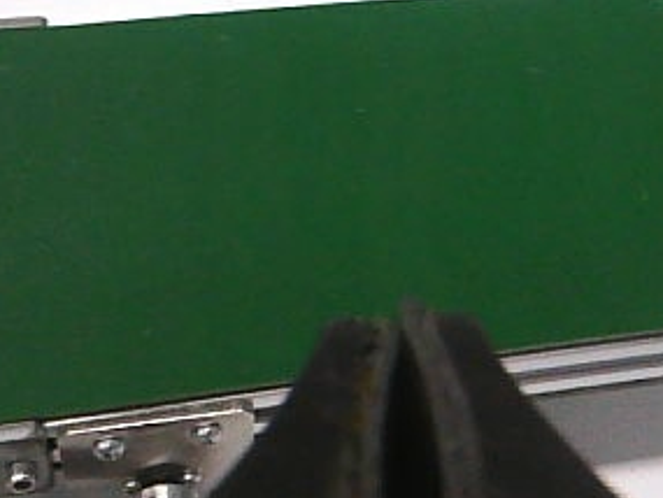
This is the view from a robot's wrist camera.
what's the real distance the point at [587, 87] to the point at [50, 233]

7.0 inches

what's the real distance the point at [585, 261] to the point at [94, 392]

5.5 inches

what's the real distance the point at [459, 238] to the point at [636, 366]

2.4 inches

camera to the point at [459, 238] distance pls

13.2 inches

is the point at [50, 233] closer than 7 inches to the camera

Nope

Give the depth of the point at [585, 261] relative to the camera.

13.0 inches

